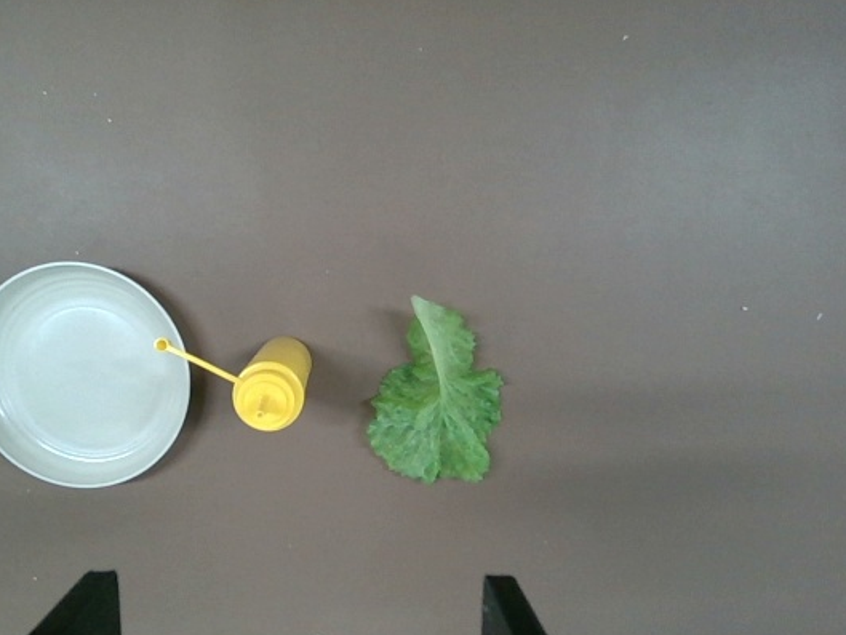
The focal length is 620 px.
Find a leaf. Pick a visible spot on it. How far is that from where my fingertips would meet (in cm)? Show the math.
Where the fingertips would meet: at (306, 589), depth ≈ 16.4 cm
Leaf: at (437, 405), depth ≈ 52.9 cm
Ahead = object depth - fingertip depth = 52.9 - 16.4 = 36.5 cm
Right of the fingertips ≈ 8.7 cm
Down from the fingertips ≈ -2.4 cm
Straight-line distance = sqrt(ahead^2 + right^2 + down^2) = sqrt(36.5^2 + 8.7^2 + (-2.4)^2) = 37.6 cm
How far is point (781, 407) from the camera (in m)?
0.54
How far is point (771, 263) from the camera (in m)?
0.53
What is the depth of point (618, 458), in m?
0.56
